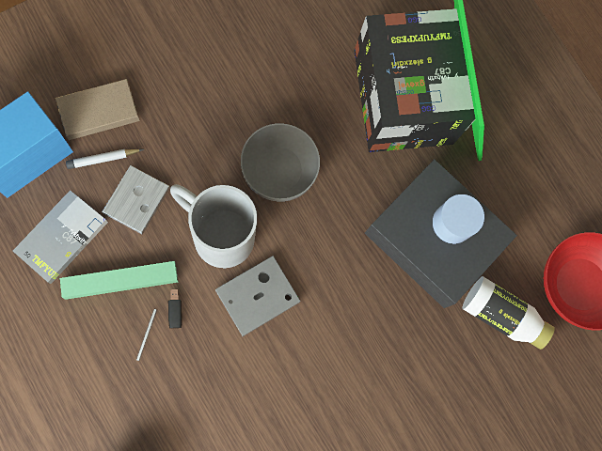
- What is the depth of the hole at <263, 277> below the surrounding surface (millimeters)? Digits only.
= 12
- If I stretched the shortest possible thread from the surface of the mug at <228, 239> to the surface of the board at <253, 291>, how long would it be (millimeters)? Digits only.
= 13
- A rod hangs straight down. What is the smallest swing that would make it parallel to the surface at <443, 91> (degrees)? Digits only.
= 90
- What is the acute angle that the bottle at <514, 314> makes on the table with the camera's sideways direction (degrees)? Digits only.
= 31
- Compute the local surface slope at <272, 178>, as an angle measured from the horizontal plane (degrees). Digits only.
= 0
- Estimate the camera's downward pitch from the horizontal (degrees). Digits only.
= 77
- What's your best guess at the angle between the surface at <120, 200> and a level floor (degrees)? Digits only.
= 0
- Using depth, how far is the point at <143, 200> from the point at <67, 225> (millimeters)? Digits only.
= 89
